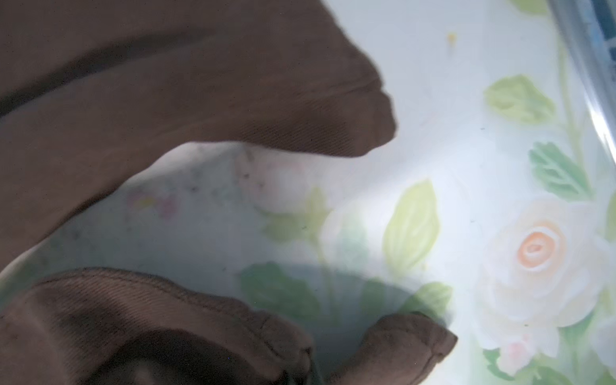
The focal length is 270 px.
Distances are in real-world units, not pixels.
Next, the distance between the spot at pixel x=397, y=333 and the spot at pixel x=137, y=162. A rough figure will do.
0.17 meters.

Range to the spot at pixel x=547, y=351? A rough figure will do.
0.17 meters.

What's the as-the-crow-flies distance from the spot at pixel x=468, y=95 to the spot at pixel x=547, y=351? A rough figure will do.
0.16 meters.

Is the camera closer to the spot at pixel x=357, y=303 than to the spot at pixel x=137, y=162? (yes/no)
No.

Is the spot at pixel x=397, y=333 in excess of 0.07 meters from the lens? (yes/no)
Yes.

